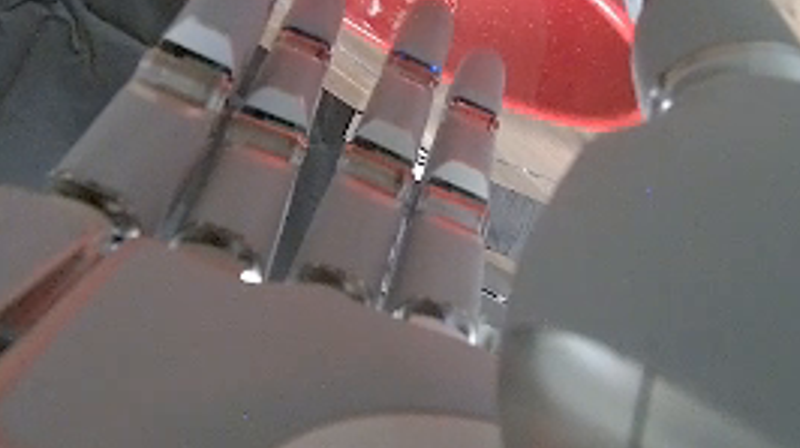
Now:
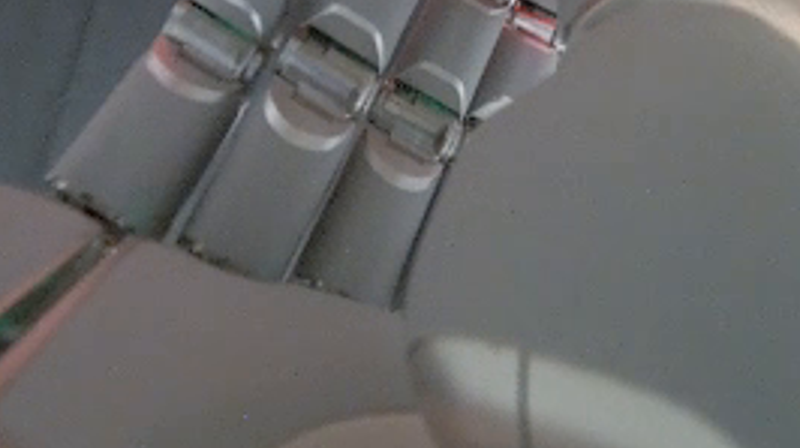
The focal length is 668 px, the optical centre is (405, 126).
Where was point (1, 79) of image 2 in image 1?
out of view
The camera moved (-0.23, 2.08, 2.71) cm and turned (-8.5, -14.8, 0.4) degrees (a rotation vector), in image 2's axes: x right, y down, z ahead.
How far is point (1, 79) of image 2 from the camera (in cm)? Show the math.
Match in image 1: out of view, so can't triangulate
Estimated depth ≈ 68.8 cm
